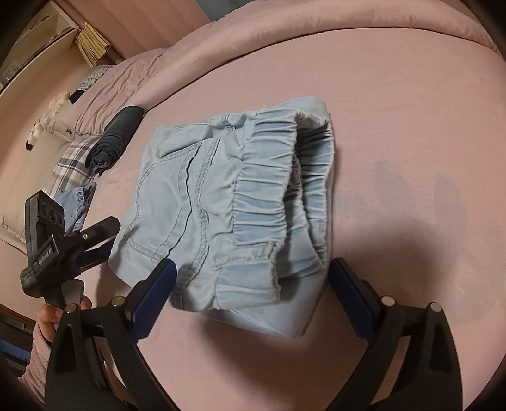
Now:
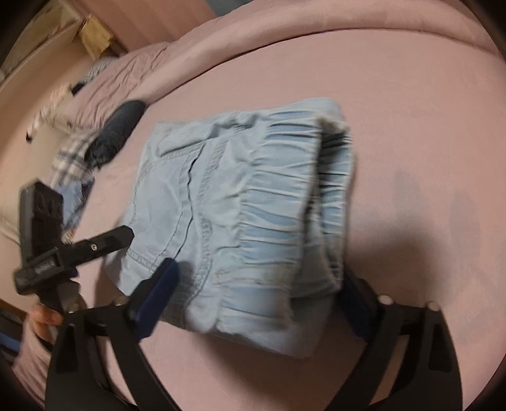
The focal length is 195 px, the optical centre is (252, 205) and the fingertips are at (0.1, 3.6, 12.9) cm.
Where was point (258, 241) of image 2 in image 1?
[247, 225]
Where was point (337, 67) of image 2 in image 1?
[326, 67]
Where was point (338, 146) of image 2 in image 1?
[320, 140]
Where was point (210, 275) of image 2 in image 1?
[207, 259]
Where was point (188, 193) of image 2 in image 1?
[187, 188]
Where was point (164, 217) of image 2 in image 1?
[165, 210]
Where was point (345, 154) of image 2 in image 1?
[326, 147]
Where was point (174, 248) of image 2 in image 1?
[175, 238]
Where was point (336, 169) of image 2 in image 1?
[318, 160]
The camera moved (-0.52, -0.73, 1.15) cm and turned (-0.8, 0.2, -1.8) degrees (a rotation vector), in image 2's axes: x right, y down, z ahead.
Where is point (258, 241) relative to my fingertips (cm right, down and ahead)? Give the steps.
In image 1: (247, 225)
Lens distortion: small
With the camera's turn undone = (247, 225) rotated by (0.8, -0.2, 1.8) degrees = (246, 222)
Disparity in y = 222 - 241 = -19 px
Pixels from centre = 222 - 205 = 17 px
Depth = (focal length · move down - pixels from centre · move ahead) / disparity = (195 · (-0.73) - 17 · 1.15) / (-19) = (-142.35 - 19.55) / (-19) = -161.9 / (-19) = 8.5 cm
Right of the camera = (x - centre x) · depth / focal length = (258 - 252) · 8.5 / 195 = 0.3 cm
Down from the camera = (y - centre y) · depth / focal length = (241 - 205) · 8.5 / 195 = 1.6 cm
Offset = (right, down, depth) - fingertips = (0.3, 1.6, 8.5) - (0.1, 3.6, 12.9) = (0.2, -2.0, -4.4) cm
Is that point where the fingertips would close? no
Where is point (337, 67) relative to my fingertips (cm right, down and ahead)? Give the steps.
In image 1: (326, 67)
Lens distortion: too large to triangulate
Depth ≈ 17.5 cm
Right of the camera ≈ 10.3 cm
Down from the camera ≈ -16.8 cm
Offset = (right, down, depth) - fingertips = (10.3, -16.8, 17.5) - (0.1, 3.6, 12.9) = (10.2, -20.4, 4.6) cm
Is that point where the fingertips would close? no
